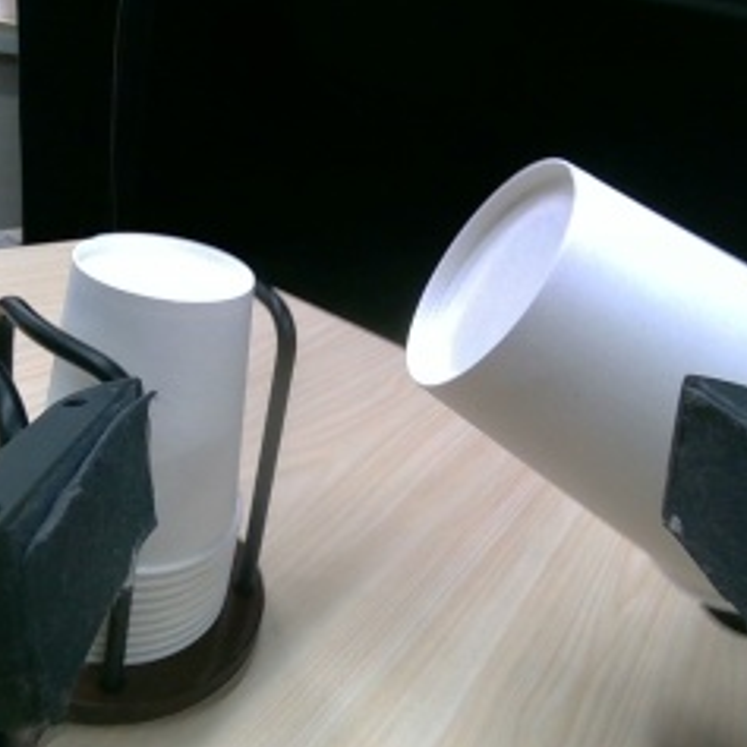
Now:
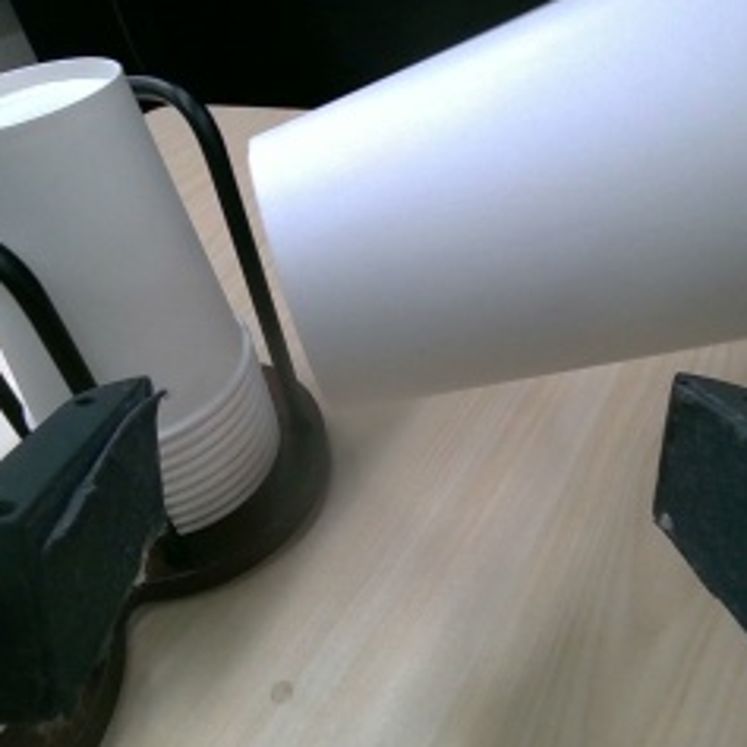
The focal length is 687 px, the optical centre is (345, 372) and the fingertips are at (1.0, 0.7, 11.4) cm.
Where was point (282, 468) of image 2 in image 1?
[222, 624]
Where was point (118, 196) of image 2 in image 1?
[216, 376]
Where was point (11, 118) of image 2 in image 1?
[176, 294]
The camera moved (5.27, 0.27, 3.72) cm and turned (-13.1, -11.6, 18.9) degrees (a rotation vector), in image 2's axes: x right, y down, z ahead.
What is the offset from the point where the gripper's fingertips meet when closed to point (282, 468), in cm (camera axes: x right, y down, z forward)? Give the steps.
Match in image 1: (222, 624)
Lens distortion: small
Corrected for the turn = (222, 624) rotated by (13.1, 11.6, -18.9) degrees = (421, 460)
Shift in x = 421 - 282 = 139 px
Pixels from centre = 421 - 345 = 76 px
Depth = (focal length * move right - pixels from centre * move ahead) / shift = (687 * 5.27 - 76 * 3.72) / 139 = (3620.49 - 282.72) / 139 = 3337.77 / 139 = 24.0 cm
Right of the camera = (x - centre x) * depth / focal length = (282 - 345) * 24.0 / 687 = -2.2 cm
Down from the camera = (y - centre y) * depth / focal length = (468 - 372) * 24.0 / 687 = 3.4 cm
From the fingertips = (right, down, depth) - fingertips = (-2.2, 3.4, 24.0) - (1.0, 0.7, 11.4) = (-3.2, 2.7, 12.6) cm
Would closing now pinch that exact spot? no
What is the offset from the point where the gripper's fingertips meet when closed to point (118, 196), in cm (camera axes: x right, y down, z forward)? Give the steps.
Match in image 1: (216, 376)
Lens distortion: small
Corrected for the turn = (216, 376) rotated by (13.1, 11.6, -18.9) degrees = (336, 239)
Shift in x = 336 - 118 = 218 px
Pixels from centre = 336 - 345 = -9 px
Depth = (focal length * move right - pixels from centre * move ahead) / shift = (687 * 5.27 - (-9) * 3.72) / 218 = (3620.49 - (-33.48)) / 218 = 3653.97 / 218 = 16.8 cm
Right of the camera = (x - centre x) * depth / focal length = (118 - 345) * 16.8 / 687 = -5.6 cm
Down from the camera = (y - centre y) * depth / focal length = (196 - 372) * 16.8 / 687 = -4.3 cm
From the fingertips = (right, down, depth) - fingertips = (-5.6, -4.3, 16.8) - (1.0, 0.7, 11.4) = (-6.6, -5.0, 5.4) cm
Would closing now pinch that exact spot? no
